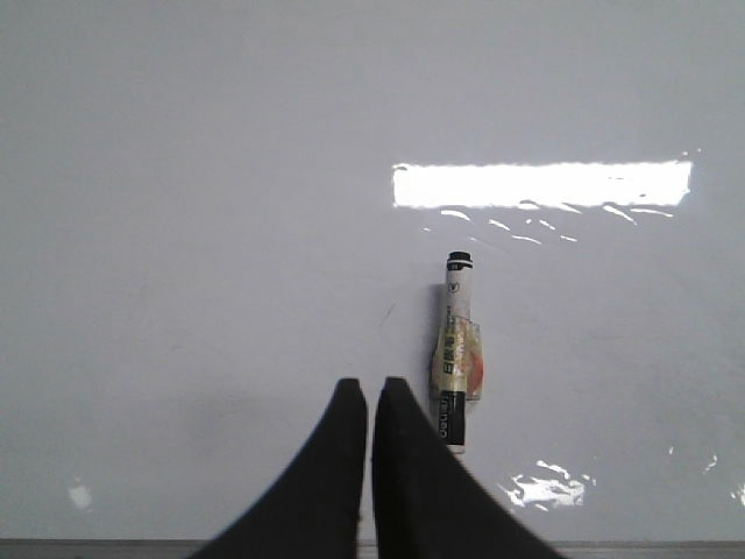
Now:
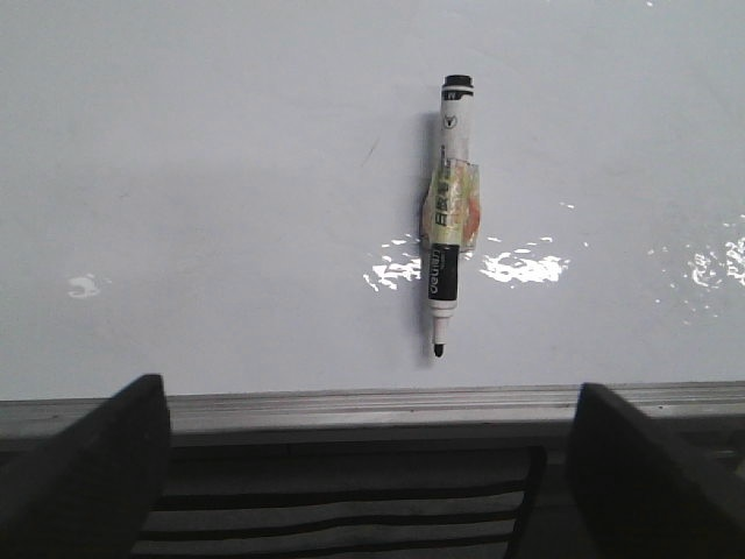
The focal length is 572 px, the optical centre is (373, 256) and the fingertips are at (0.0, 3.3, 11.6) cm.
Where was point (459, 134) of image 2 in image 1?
[461, 297]
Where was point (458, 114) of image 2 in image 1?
[459, 281]
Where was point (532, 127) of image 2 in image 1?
[523, 298]
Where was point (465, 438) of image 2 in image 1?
out of view
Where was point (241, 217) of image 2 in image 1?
[273, 367]
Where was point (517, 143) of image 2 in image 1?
[511, 311]
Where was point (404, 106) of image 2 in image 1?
[416, 279]
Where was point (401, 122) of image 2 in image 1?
[413, 291]
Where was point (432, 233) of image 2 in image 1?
[441, 381]
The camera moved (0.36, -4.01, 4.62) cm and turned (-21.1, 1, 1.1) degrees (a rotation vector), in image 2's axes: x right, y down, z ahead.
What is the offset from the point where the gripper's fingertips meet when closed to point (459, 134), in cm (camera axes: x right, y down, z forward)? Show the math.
Same point in image 1: (461, 297)
Lens distortion: small
With the camera's turn undone = (461, 297) rotated by (21.1, -1, -1.1) degrees = (453, 80)
Disparity in y = 80 - 134 = -54 px
Pixels from centre = 80 - 256 = -176 px
Depth = (focal length * move down - pixels from centre * move ahead) / disparity = (572 * (-4.01) - (-176) * 4.62) / (-54) = (-2293.72 - (-813.12)) / (-54) = -1480.6 / (-54) = 27.4 cm
Right of the camera = (x - centre x) * depth / focal length = (459 - 373) * 27.4 / 572 = 4.1 cm
Down from the camera = (y - centre y) * depth / focal length = (134 - 256) * 27.4 / 572 = -5.8 cm
From the fingertips = (right, down, depth) - fingertips = (4.1, -5.8, 27.4) - (0.0, 3.3, 11.6) = (4.1, -9.1, 15.8) cm
Would closing now pinch that exact spot? no
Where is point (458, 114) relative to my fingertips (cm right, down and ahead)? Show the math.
Same point in image 1: (459, 281)
Lens distortion: small
With the camera's turn undone = (459, 281) rotated by (21.1, -1, -1.1) degrees = (451, 62)
Disparity in y = 62 - 114 = -52 px
Pixels from centre = 62 - 256 = -194 px
Depth = (focal length * move down - pixels from centre * move ahead) / disparity = (572 * (-4.01) - (-194) * 4.62) / (-52) = (-2293.72 - (-896.28)) / (-52) = -1397.44 / (-52) = 26.9 cm
Right of the camera = (x - centre x) * depth / focal length = (458 - 373) * 26.9 / 572 = 4.0 cm
Down from the camera = (y - centre y) * depth / focal length = (114 - 256) * 26.9 / 572 = -6.7 cm
From the fingertips = (right, down, depth) - fingertips = (4.0, -6.7, 26.9) - (0.0, 3.3, 11.6) = (4.0, -10.0, 15.3) cm
Would closing now pinch that exact spot? no
